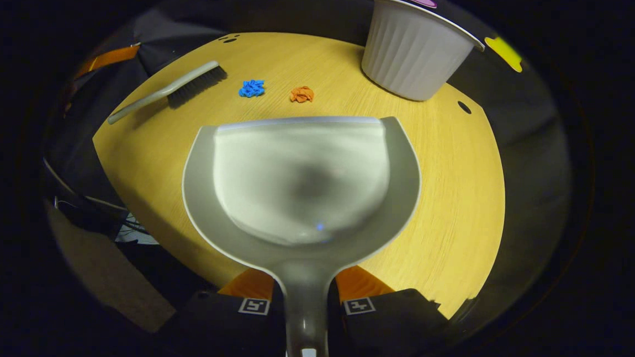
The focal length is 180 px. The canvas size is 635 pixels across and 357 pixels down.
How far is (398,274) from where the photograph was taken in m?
0.181

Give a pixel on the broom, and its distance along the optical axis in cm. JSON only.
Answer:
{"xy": [170, 91], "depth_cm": 19.7}

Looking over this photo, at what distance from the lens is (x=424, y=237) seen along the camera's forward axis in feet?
0.664

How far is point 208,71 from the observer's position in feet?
0.786

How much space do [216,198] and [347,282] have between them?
14.0 cm

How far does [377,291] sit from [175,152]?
0.319 metres

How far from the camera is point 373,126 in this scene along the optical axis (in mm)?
171

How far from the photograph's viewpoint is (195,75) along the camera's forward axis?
0.219m

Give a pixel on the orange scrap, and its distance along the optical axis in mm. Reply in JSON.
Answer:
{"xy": [301, 94], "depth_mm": 254}

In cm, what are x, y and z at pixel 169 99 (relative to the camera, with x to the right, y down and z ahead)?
(-28.0, -17.5, 21.5)

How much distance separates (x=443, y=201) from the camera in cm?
22.6

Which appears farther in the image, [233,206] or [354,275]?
[233,206]

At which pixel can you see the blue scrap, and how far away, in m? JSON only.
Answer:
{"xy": [252, 88], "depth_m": 0.255}

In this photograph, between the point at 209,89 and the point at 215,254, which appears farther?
the point at 209,89

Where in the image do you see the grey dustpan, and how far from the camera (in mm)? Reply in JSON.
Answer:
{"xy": [301, 179], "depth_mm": 164}

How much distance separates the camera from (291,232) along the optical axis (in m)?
0.149

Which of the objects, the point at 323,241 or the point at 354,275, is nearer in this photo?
the point at 354,275

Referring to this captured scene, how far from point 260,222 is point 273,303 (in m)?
0.091

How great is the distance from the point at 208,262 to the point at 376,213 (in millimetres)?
202

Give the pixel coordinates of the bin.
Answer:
(411,58)

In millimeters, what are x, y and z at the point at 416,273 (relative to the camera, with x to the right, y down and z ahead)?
(139, 147, 182)

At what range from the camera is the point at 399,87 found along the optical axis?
279 millimetres
